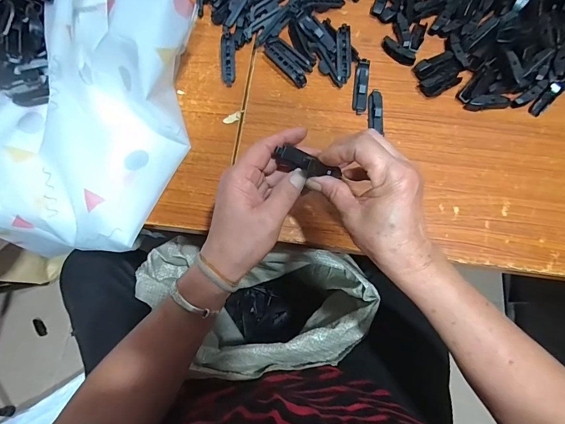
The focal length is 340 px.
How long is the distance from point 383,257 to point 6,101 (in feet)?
1.66

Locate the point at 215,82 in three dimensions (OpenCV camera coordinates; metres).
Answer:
(-0.091, -0.177, 0.464)

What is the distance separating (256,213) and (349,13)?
36.8 centimetres

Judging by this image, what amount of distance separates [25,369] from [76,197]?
31.94 inches

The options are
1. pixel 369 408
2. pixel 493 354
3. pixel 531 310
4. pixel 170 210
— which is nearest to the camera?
pixel 493 354

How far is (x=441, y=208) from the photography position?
411mm

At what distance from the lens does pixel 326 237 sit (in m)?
0.41

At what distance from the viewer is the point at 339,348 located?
1.499 ft

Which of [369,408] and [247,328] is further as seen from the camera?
[247,328]

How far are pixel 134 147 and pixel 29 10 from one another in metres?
0.21

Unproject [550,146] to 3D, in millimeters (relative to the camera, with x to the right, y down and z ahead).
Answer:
(337, -83, 426)

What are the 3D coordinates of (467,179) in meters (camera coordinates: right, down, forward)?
(0.231, -0.041, 0.422)

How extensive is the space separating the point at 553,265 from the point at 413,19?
14.19 inches

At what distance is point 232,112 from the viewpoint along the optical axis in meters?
0.45

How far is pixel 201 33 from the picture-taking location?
48.7 centimetres

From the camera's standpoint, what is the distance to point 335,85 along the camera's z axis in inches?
17.96

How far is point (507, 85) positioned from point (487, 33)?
0.254 ft

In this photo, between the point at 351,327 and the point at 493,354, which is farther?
the point at 351,327

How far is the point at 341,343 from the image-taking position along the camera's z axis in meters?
0.45

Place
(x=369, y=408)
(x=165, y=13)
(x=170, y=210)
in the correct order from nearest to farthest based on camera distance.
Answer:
(x=369, y=408) < (x=165, y=13) < (x=170, y=210)

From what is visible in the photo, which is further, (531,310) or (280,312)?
(531,310)

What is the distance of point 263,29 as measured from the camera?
47.4 centimetres

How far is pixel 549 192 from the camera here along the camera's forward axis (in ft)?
1.35
